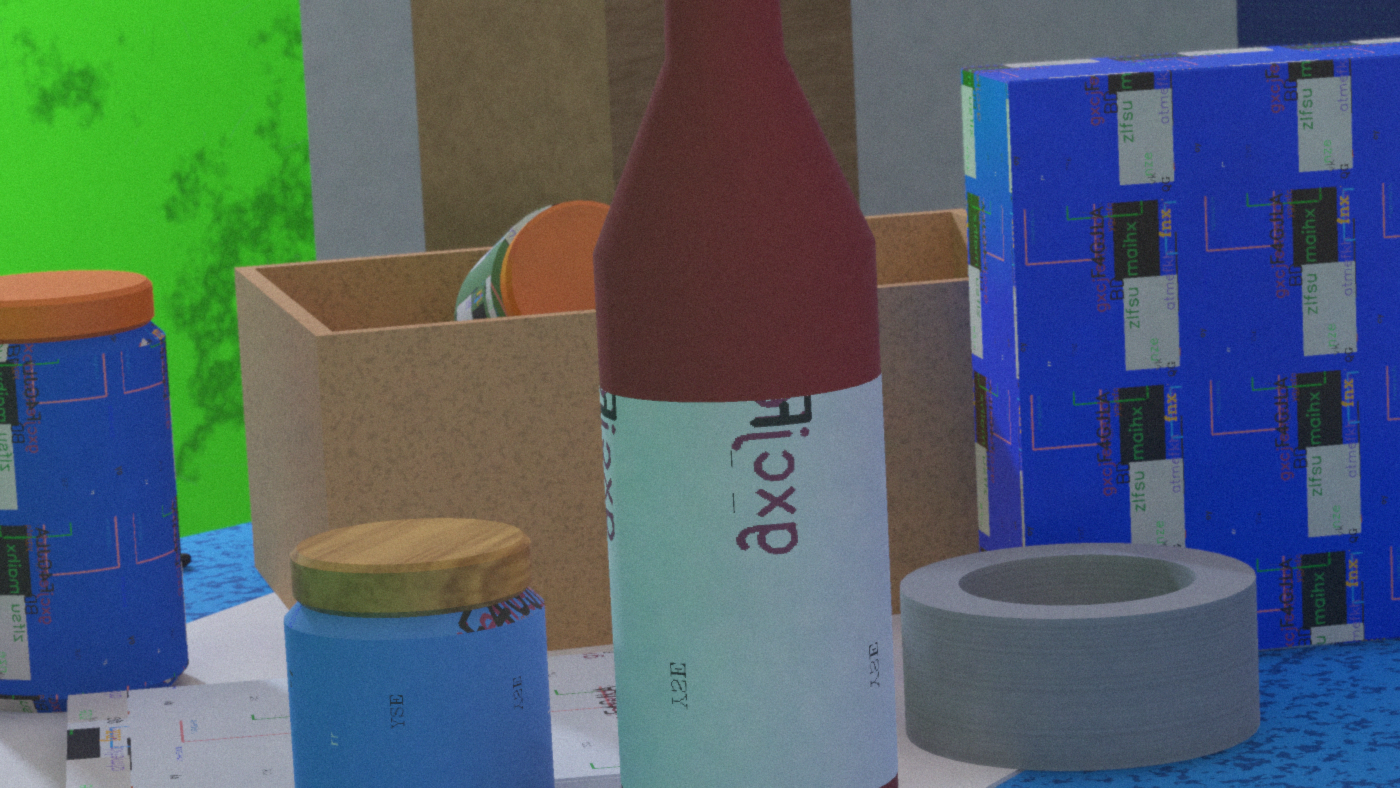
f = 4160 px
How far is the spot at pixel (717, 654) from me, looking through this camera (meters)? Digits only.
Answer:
1.10
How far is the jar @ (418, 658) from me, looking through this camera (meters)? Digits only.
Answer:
1.14
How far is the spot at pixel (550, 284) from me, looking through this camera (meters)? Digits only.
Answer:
1.51
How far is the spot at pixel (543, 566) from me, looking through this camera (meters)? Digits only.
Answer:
1.48
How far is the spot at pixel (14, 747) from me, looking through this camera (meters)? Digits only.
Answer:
1.38
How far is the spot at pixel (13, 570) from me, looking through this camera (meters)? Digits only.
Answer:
1.41
